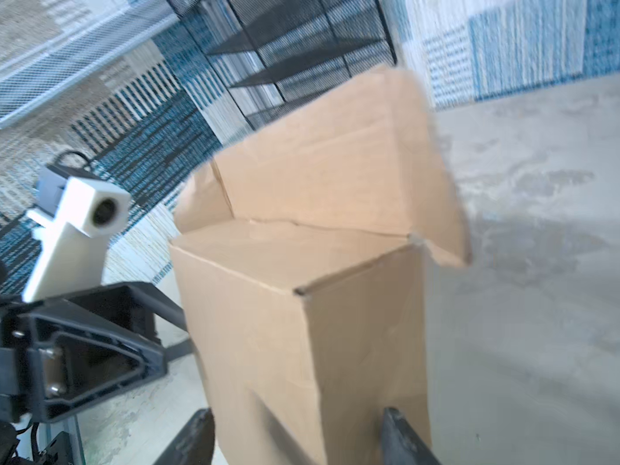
- Find: distance between gripper tips and the box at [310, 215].
Options: 10.0cm | 14.3cm | 5.0cm | 7.1cm
- 7.1cm
